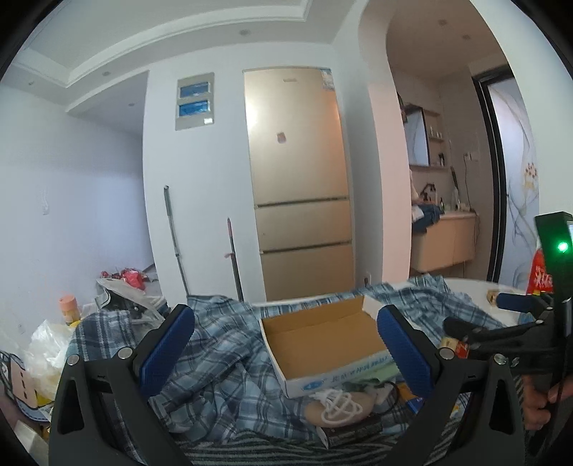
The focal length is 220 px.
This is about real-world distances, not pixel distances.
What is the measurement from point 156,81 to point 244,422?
7.421ft

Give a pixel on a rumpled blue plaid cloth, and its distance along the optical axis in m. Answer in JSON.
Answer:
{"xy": [222, 362], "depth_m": 0.295}

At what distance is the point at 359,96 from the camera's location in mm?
1256

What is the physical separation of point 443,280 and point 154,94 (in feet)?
7.399

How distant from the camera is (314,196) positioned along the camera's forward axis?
45.17 inches

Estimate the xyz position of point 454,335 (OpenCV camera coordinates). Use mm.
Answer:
(142, 79, 133)

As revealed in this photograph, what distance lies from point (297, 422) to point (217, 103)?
1.891 m

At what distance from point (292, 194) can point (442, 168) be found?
5.525 feet

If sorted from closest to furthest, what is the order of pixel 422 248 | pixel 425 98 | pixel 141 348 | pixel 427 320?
1. pixel 141 348
2. pixel 427 320
3. pixel 422 248
4. pixel 425 98

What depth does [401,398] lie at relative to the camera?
0.208m

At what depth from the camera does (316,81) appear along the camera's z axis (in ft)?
3.331

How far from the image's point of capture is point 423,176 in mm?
1680

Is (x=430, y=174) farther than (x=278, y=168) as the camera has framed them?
Yes

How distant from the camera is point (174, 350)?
80 millimetres

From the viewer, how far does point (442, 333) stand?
31.6 cm

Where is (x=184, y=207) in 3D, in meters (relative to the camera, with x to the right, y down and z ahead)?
(-0.791, -0.266, 1.572)

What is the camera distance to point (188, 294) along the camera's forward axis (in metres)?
1.705

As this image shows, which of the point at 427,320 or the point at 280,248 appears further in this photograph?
the point at 280,248

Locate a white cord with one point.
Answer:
(337, 409)
